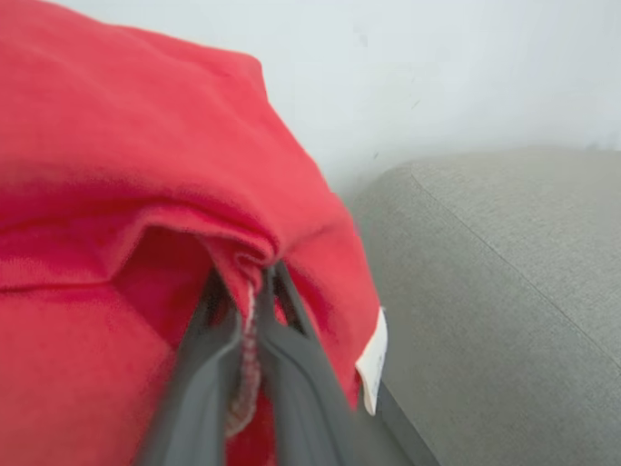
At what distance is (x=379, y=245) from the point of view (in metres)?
0.581

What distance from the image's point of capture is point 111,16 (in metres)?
0.390

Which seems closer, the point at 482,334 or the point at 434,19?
the point at 482,334

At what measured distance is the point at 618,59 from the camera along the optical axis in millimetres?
960

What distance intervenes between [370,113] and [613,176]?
36.3cm

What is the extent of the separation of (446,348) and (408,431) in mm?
142

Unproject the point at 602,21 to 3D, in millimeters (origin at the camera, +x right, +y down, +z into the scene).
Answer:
(503, -369, 836)

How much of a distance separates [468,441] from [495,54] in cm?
57.1

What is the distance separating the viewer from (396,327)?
56.6cm

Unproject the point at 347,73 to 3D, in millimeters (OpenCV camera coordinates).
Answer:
(47, -212, 601)

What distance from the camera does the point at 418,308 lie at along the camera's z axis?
0.537 m

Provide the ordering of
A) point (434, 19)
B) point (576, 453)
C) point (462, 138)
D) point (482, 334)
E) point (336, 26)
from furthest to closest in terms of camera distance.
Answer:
point (462, 138)
point (434, 19)
point (336, 26)
point (482, 334)
point (576, 453)

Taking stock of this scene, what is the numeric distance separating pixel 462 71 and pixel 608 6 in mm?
313

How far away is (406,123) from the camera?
0.741 meters

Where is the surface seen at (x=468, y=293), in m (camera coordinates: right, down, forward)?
(0.165, 0.064, 0.499)

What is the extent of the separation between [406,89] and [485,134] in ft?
0.899

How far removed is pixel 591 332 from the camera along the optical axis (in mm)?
444

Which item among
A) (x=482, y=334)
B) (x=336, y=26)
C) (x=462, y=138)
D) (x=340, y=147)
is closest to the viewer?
(x=482, y=334)

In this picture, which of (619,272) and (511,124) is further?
(511,124)

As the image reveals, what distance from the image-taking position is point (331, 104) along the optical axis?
625 millimetres

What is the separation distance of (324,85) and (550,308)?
365 millimetres

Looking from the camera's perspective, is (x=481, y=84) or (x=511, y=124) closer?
(x=481, y=84)

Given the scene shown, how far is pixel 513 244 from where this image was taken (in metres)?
0.504
